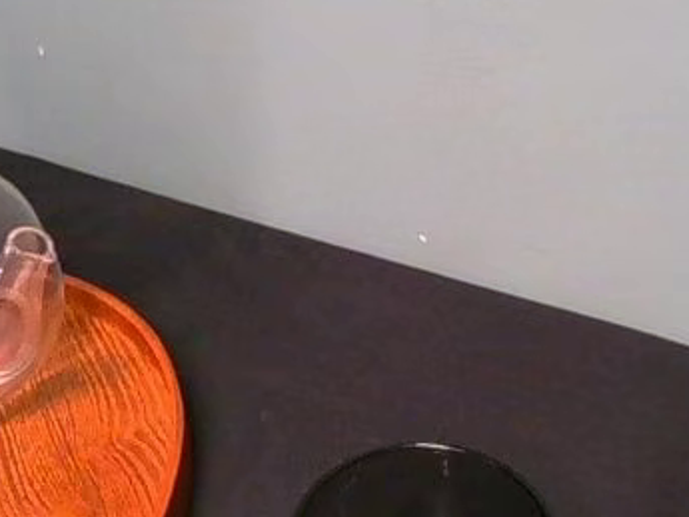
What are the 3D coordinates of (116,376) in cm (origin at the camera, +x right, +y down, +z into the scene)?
(-9.7, 5.1, 34.6)

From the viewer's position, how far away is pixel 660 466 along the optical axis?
28.0 cm

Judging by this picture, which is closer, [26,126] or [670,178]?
[670,178]

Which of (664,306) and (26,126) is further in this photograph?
(26,126)

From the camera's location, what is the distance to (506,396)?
0.324 metres

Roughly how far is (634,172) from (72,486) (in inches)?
10.30

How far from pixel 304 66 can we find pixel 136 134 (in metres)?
0.153

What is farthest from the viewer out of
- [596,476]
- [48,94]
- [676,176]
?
[48,94]

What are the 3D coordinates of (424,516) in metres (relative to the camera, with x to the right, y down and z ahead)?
(0.024, 0.076, 0.226)

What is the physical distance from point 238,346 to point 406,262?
11.5 centimetres

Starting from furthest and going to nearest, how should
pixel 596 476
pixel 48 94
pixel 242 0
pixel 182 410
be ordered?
pixel 48 94, pixel 242 0, pixel 182 410, pixel 596 476

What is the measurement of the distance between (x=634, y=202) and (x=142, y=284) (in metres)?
0.252

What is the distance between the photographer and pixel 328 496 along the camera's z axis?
0.209 m

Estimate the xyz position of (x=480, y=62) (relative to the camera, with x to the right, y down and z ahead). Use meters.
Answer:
(0.063, -0.089, 0.366)

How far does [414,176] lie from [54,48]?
27.2cm

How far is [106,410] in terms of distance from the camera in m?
0.325

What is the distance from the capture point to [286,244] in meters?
0.459

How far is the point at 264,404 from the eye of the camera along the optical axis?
12.99 inches

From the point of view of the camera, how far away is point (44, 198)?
1.781ft

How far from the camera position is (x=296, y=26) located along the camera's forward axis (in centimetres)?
41.9

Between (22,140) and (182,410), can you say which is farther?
(22,140)

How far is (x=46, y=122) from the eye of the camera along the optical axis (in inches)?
22.96

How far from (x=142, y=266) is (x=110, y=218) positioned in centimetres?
7.5
